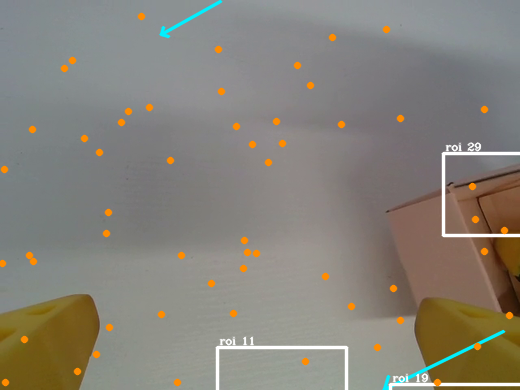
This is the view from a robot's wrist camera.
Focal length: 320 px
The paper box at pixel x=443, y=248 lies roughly 123 millimeters from the fingertips.
